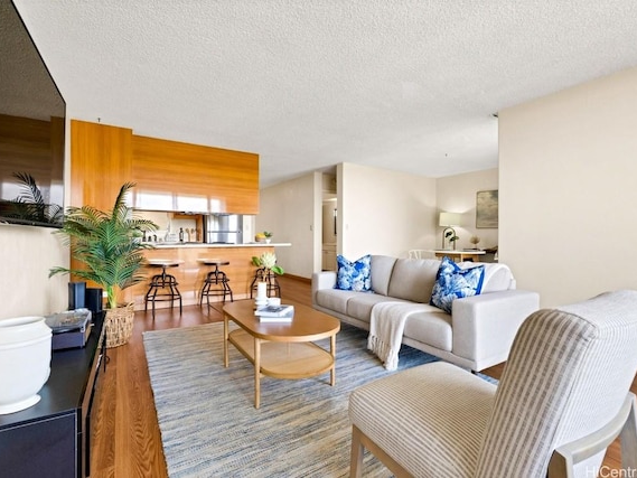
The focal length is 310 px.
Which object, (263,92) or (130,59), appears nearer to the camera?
(130,59)

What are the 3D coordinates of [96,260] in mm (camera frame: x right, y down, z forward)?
(-1980, 190, 2792)

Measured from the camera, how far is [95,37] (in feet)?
7.52

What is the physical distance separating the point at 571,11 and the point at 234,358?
347 centimetres

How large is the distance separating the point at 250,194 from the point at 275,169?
141 centimetres

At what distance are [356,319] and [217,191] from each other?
341 cm

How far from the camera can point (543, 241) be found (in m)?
3.28

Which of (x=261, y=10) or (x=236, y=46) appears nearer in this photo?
(x=261, y=10)

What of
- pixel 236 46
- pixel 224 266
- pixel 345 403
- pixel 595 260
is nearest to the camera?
pixel 345 403

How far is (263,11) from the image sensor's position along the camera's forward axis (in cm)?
203

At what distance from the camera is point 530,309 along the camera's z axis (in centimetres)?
249

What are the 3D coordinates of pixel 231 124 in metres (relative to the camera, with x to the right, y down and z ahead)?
(-1.14, -1.50, 4.09)

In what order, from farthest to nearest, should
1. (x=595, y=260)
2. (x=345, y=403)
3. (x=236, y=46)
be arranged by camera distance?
(x=595, y=260) > (x=236, y=46) > (x=345, y=403)

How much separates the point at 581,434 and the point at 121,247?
327 cm

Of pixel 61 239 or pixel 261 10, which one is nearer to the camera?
pixel 261 10

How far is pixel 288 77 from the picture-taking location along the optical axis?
2.87 meters

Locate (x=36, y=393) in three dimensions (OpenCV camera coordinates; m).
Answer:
(-0.96, 0.53, 1.07)

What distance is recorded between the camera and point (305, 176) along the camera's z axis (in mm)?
7258

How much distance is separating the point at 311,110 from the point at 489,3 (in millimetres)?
2025

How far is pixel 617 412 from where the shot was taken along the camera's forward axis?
2.94 ft

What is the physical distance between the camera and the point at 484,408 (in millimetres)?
1092

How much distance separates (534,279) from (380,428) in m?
3.10

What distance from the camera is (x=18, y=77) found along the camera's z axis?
4.73ft
